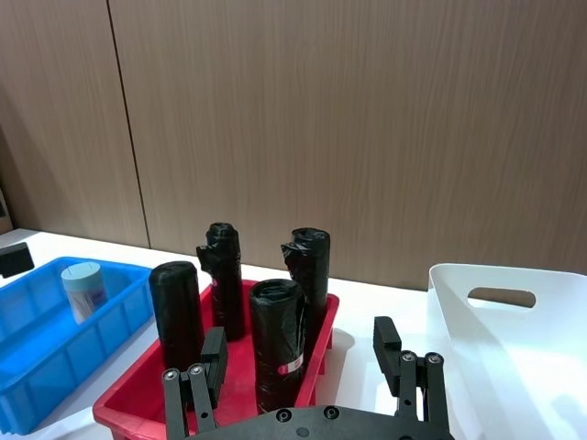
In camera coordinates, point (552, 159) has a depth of 46.7 cm.
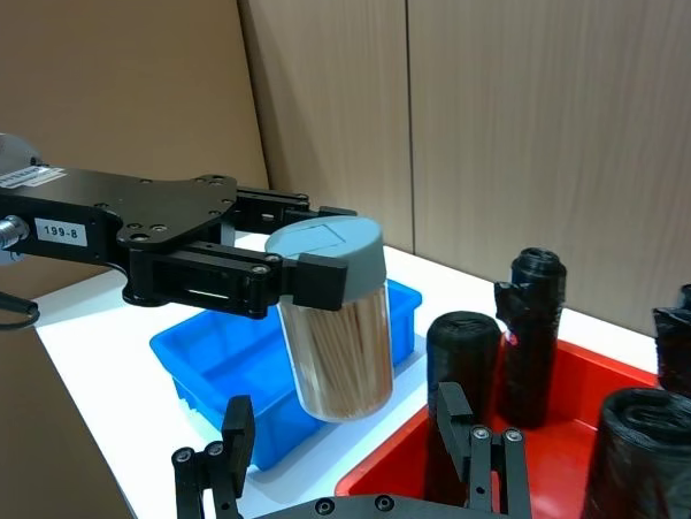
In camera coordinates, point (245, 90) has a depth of 85.9 cm.
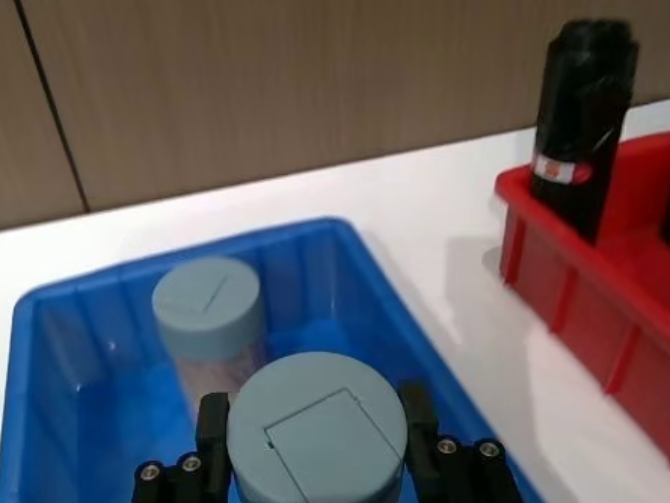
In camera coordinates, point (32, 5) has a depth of 37.0 cm.
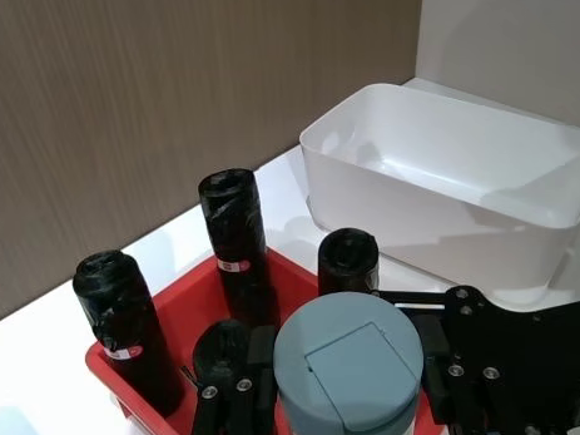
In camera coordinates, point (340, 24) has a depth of 69.5 cm.
